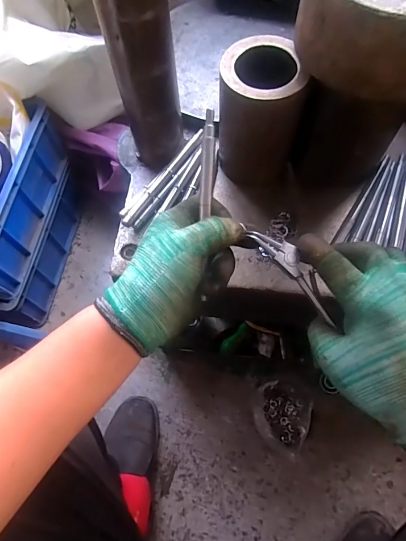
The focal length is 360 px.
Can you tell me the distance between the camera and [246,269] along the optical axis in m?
0.410

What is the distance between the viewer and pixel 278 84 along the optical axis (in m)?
0.344

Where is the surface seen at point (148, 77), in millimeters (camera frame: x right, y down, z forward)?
(-54, -193, 358)

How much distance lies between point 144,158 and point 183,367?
49.5cm

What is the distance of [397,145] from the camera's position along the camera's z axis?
46.2 centimetres

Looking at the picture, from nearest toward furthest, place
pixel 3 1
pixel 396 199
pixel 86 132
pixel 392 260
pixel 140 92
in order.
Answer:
pixel 392 260 → pixel 140 92 → pixel 396 199 → pixel 3 1 → pixel 86 132

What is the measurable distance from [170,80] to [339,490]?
76.7 cm

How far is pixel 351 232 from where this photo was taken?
0.413m

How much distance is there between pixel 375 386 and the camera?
26.0cm

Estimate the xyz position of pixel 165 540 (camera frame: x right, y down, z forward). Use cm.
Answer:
(-7.1, 50.8, 67.8)

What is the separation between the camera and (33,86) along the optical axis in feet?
2.315

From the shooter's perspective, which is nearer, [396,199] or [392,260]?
[392,260]

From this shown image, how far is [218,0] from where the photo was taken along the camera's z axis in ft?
1.874

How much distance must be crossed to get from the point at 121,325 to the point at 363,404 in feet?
0.623

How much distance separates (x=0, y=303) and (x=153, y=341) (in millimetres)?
583

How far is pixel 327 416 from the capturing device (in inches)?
29.21

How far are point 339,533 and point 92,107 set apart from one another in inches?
38.94

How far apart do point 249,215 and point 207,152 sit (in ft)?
0.492

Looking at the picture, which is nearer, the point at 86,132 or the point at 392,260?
the point at 392,260

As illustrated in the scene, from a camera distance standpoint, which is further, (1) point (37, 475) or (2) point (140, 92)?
(2) point (140, 92)

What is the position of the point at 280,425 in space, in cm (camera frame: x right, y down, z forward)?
(15.5, 31.2, 72.3)

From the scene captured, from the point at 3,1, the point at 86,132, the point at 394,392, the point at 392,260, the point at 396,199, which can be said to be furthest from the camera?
the point at 86,132

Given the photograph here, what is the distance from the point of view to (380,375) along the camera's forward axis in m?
0.256
